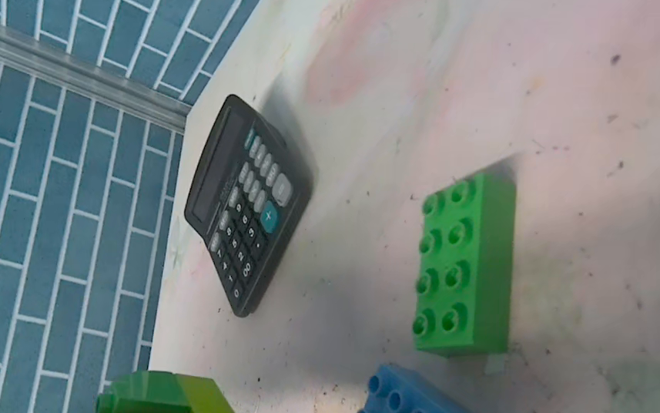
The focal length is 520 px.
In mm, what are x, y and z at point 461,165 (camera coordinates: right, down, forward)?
(61, -15, 261)

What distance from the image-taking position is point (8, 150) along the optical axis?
2.404 ft

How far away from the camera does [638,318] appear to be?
0.167 meters

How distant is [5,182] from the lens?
0.717 metres

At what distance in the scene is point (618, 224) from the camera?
0.604 feet

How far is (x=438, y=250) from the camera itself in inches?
8.74

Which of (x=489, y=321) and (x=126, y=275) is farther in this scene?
(x=126, y=275)

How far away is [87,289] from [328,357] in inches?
22.16

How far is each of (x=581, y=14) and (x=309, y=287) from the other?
7.85 inches

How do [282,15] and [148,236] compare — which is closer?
[282,15]

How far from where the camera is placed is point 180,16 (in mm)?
718

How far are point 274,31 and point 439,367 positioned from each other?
0.412 meters

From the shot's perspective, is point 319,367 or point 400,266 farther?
point 319,367

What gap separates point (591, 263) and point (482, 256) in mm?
36

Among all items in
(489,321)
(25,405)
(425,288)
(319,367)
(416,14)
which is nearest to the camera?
(489,321)

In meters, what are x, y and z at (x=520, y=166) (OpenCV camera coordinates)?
(0.077, -0.012, 0.229)

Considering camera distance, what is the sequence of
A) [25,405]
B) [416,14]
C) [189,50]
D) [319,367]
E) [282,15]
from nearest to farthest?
1. [319,367]
2. [416,14]
3. [282,15]
4. [25,405]
5. [189,50]

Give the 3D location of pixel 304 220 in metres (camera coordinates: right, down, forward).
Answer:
(-0.019, 0.012, 0.382)

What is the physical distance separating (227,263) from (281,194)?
88 mm

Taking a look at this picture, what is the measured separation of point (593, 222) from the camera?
19.2 centimetres

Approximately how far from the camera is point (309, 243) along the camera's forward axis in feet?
1.201

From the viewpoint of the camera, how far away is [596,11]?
0.225m

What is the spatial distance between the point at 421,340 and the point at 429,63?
15.6cm
